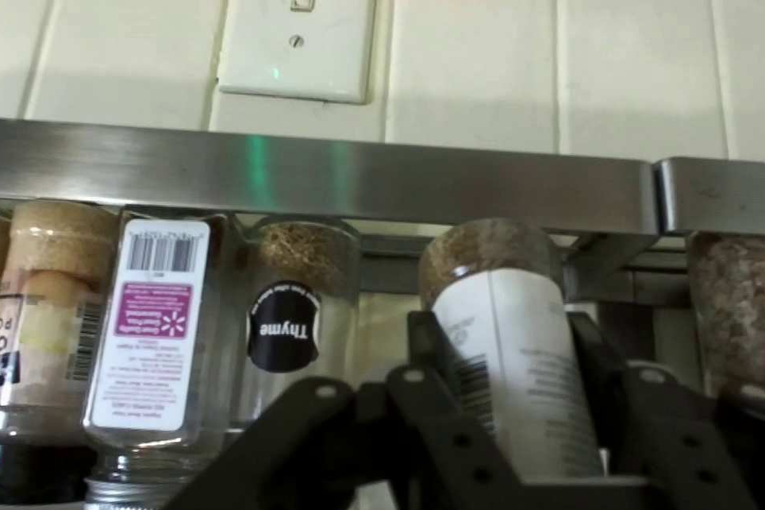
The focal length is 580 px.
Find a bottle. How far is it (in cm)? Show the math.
Pixel: (492, 295)
Endpoints: (454, 364), (571, 341)
Size in the image = √((571 - 454)² + (364 - 341)²) = 119 px
Actual size ≈ 3.0 cm
Depth = focal length · actual size / size in the image = 580 · 3.0 / 119 = 14.6 cm
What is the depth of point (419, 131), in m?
0.275
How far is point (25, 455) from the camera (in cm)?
18.9
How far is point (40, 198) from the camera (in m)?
0.169
